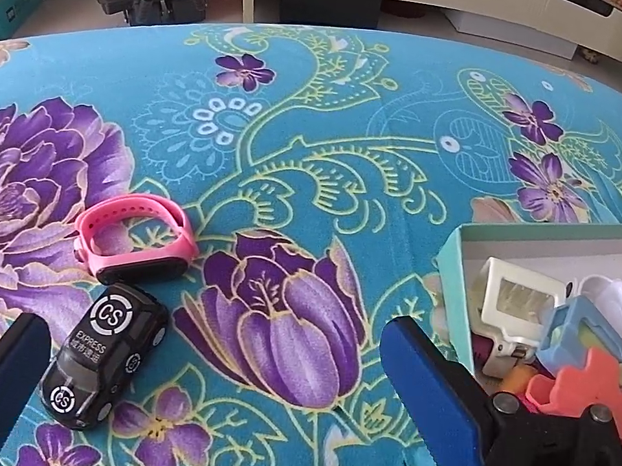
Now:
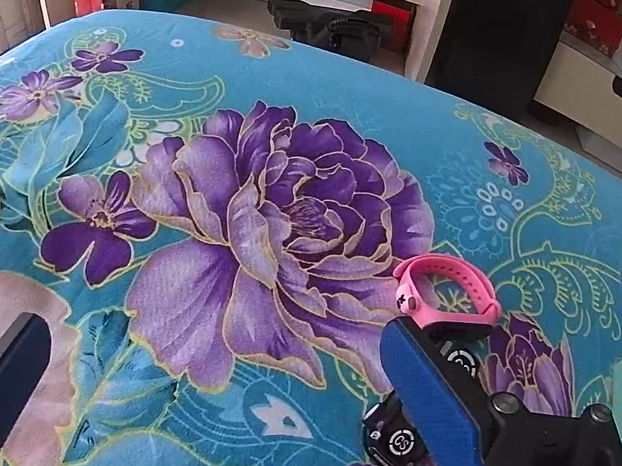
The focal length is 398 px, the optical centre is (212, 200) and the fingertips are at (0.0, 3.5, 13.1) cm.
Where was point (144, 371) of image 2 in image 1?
out of view
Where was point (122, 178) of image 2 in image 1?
out of view
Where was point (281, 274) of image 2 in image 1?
out of view
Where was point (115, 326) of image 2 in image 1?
out of view
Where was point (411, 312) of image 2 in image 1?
[86, 264]
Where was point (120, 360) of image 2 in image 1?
out of view
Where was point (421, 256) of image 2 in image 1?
[95, 205]
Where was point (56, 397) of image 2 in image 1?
out of view
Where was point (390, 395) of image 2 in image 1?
[59, 353]
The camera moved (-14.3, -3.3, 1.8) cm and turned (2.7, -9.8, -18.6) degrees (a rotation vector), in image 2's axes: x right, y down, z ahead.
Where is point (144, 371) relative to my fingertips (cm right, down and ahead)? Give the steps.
Match in image 1: out of view, so can't triangulate
Depth by eye ~ 17.0 cm
Right of the camera ~ -3.2 cm
Down from the camera ~ 7.9 cm
From the fingertips = (right, down, depth) - fingertips = (-3.2, 7.9, 17.0) - (0.0, 3.5, 13.1) = (-3.2, 4.4, 3.9) cm
Would the fingertips close on that exact spot? no
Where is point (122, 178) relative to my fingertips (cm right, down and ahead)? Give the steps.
Match in image 1: out of view, so can't triangulate
Depth by eye ~ 24.2 cm
Right of the camera = (x - centre x) * depth / focal length = (122 - 212) * 24.2 / 398 = -5.5 cm
Down from the camera = (y - centre y) * depth / focal length = (178 - 200) * 24.2 / 398 = -1.3 cm
From the fingertips = (right, down, depth) - fingertips = (-5.5, -1.3, 24.2) - (0.0, 3.5, 13.1) = (-5.5, -4.8, 11.1) cm
Would the fingertips close on that exact spot? no
